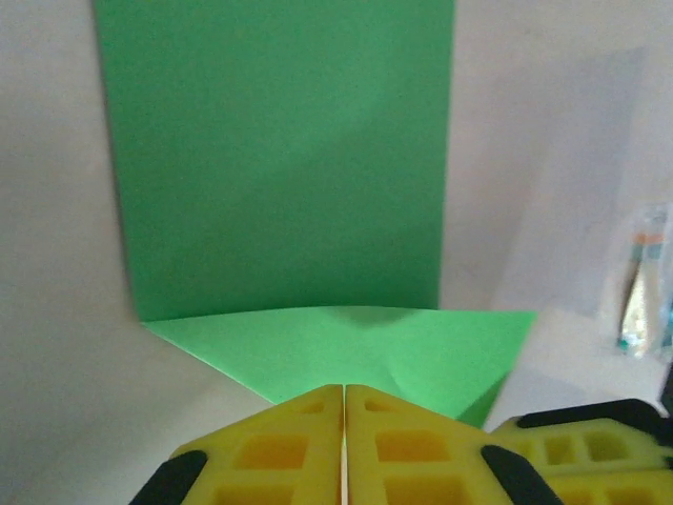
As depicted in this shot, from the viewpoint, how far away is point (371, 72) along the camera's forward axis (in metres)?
0.11

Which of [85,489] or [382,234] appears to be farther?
[382,234]

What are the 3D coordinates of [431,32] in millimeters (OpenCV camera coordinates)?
(29, -67, 125)

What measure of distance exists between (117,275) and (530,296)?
0.605 feet

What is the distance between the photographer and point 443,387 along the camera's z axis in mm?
132

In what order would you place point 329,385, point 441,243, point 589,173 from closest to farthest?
point 329,385 < point 441,243 < point 589,173

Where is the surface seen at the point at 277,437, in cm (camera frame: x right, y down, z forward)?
(-1.0, 3.2, 7.1)

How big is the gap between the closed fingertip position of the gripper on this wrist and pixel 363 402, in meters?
0.01

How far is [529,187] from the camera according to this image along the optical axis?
18.3cm

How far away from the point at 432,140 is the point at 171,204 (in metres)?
0.09

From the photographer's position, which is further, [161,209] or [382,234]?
[382,234]

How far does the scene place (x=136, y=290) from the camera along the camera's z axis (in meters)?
0.08

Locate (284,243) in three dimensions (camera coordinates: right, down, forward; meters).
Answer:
(-0.013, -0.002, 0.104)

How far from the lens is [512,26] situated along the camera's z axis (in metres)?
0.15

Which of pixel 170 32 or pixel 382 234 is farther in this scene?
pixel 382 234

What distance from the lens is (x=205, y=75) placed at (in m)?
0.08

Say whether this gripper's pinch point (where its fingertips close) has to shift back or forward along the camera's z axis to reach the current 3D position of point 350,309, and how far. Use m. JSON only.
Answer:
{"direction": "forward", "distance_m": 0.022}

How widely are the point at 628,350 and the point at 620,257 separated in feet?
0.28

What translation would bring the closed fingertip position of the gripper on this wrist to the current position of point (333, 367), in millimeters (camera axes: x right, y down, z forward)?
(-2, -3, 22)

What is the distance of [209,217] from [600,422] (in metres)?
0.12

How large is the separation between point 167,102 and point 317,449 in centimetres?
6.9

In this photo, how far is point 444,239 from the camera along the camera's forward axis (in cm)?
14.8

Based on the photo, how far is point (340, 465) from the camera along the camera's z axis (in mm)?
63

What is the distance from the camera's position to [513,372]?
0.20m

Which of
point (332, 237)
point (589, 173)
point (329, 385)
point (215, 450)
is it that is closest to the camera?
point (215, 450)

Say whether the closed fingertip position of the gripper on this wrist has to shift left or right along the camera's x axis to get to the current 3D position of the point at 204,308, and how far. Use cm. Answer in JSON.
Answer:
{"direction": "left", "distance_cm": 3.1}

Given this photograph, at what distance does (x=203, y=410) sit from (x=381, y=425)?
48 mm
